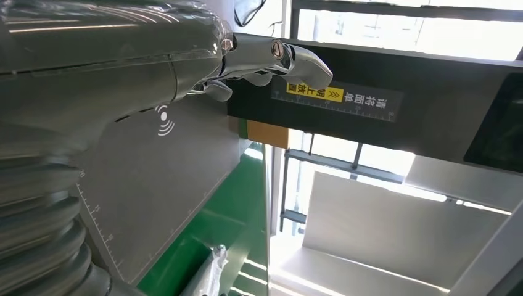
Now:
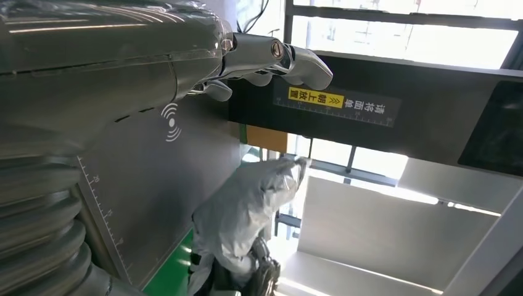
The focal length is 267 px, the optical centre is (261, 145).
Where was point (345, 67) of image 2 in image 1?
[347, 59]
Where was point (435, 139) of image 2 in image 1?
[440, 135]
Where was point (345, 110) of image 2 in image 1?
[345, 104]
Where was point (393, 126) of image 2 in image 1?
[395, 121]
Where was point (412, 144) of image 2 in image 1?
[415, 140]
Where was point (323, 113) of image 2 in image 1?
[322, 108]
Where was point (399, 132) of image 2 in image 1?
[402, 128]
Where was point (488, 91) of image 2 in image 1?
[496, 84]
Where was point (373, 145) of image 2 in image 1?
[376, 141]
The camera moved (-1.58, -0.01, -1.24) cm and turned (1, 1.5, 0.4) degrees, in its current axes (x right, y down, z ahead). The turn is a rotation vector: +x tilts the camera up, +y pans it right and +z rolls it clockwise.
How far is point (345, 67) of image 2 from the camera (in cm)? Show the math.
Match in image 1: (347, 59)
Lens distortion: small
With the camera's turn undone = (347, 59) rotated by (-1, -1.5, -0.4) degrees = (338, 64)
Disparity in x = 338 - 345 = -7 px, too small to triangulate
Depth ≈ 41.0 cm
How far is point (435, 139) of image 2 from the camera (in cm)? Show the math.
Match in image 1: (440, 135)
Lens distortion: small
With the camera's turn undone = (440, 135) rotated by (-1, -1.5, -0.4) degrees = (430, 139)
Disparity in x = 430 - 435 = -5 px, too small to triangulate
Depth ≈ 41.4 cm
